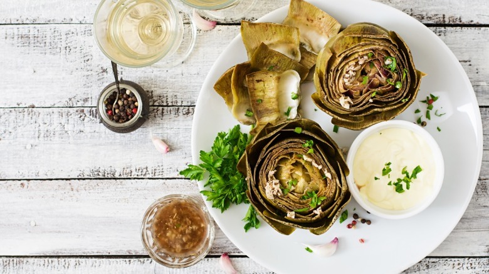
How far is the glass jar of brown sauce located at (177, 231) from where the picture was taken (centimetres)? 69.0
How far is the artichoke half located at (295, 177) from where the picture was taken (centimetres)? 61.7
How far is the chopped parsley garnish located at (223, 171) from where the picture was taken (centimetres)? 64.3
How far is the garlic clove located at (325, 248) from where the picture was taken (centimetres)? 65.6
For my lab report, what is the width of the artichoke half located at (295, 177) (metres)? 0.097
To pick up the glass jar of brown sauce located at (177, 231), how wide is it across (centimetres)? 6.5
